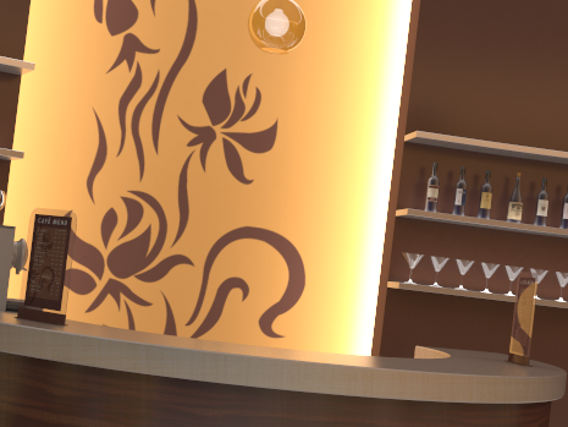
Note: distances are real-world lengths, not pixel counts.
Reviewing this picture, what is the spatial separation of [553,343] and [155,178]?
263 cm

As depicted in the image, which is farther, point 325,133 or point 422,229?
point 325,133

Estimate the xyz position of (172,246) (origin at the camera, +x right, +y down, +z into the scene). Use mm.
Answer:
(-685, 206, 6743)

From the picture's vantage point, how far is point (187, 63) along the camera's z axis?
6.79 metres

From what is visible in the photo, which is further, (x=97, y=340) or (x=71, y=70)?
(x=71, y=70)

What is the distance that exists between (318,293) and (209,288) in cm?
72

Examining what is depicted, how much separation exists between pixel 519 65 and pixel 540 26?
0.89 ft

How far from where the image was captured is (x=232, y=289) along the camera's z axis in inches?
270

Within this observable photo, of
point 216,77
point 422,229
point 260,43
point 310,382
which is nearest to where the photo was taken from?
point 310,382

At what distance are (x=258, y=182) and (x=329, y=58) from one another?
37.2 inches

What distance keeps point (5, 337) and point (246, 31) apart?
143 inches

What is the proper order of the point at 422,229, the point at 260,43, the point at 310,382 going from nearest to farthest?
the point at 310,382, the point at 260,43, the point at 422,229

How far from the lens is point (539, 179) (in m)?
6.49

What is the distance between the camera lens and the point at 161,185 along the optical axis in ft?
22.1

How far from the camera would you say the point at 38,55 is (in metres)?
6.53

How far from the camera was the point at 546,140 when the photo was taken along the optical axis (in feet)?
21.3

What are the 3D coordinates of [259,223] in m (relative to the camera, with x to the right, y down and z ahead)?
(-0.15, 0.06, 6.91)

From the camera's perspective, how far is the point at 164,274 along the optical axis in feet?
22.1

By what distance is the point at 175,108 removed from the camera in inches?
266

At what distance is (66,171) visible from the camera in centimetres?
656

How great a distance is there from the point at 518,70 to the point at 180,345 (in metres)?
3.64

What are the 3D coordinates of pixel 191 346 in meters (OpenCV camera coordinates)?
(-0.31, 0.44, 3.60)

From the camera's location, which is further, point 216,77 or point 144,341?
point 216,77
